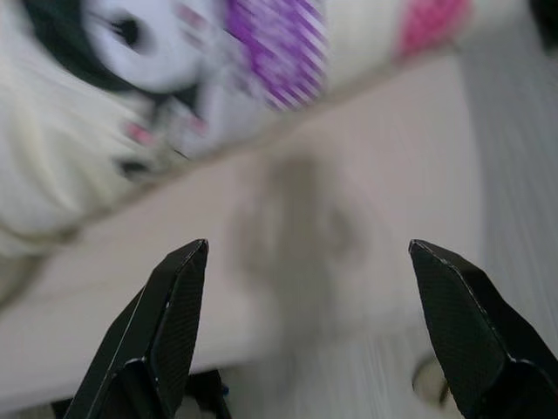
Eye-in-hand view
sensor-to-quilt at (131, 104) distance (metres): 0.219
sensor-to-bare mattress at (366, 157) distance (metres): 0.326
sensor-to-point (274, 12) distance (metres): 0.240
